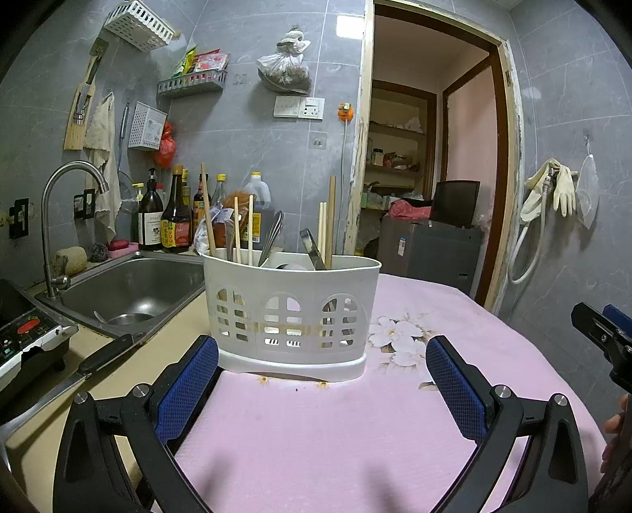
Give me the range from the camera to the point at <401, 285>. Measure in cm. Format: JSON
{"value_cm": 57.6}
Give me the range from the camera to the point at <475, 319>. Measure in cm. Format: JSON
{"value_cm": 41.1}
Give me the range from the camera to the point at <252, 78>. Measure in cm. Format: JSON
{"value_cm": 72.7}
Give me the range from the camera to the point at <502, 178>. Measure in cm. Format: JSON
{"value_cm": 85.5}
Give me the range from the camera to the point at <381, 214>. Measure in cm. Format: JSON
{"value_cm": 210.1}
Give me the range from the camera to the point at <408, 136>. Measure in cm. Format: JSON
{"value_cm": 197.0}
